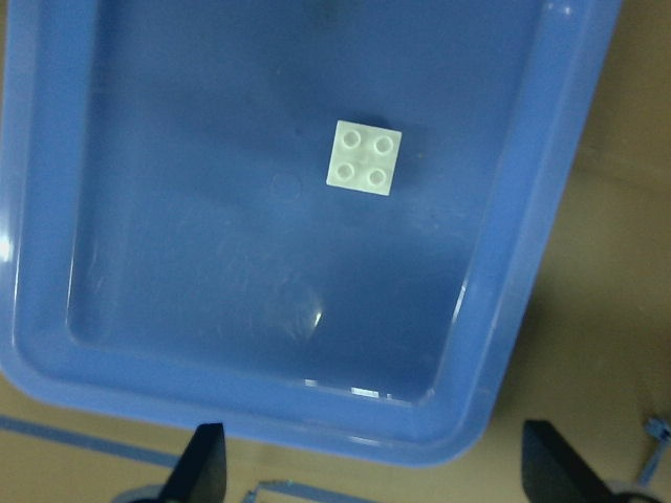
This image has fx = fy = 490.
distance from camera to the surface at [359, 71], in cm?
It's roughly 25.4 centimetres from the lens.
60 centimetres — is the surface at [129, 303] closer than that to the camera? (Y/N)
Y
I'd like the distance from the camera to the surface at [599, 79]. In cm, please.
About 25.9 centimetres from the camera.
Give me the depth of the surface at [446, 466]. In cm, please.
I'd estimate 31.0 centimetres.
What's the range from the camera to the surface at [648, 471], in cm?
Around 31.1 centimetres.
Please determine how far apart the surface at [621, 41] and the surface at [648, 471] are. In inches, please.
10.4 inches
